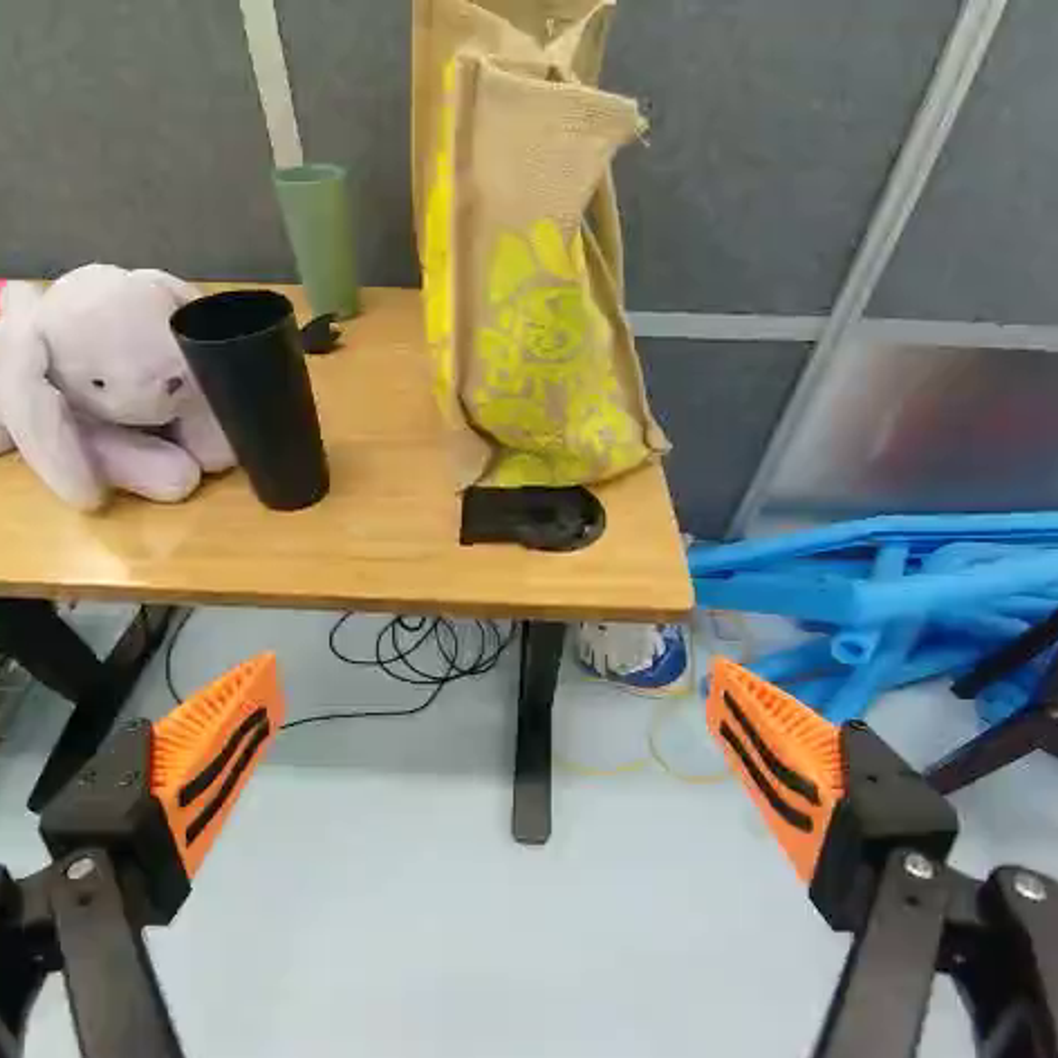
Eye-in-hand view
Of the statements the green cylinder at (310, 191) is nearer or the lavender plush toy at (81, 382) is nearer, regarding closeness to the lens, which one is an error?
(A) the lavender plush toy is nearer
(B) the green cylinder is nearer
(B) the green cylinder is nearer
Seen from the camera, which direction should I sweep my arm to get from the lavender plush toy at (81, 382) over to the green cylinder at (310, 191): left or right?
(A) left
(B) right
(B) right
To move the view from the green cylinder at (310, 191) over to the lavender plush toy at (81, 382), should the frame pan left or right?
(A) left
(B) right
(A) left
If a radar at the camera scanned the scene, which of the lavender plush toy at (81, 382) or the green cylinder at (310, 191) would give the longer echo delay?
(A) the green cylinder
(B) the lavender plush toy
(A) the green cylinder
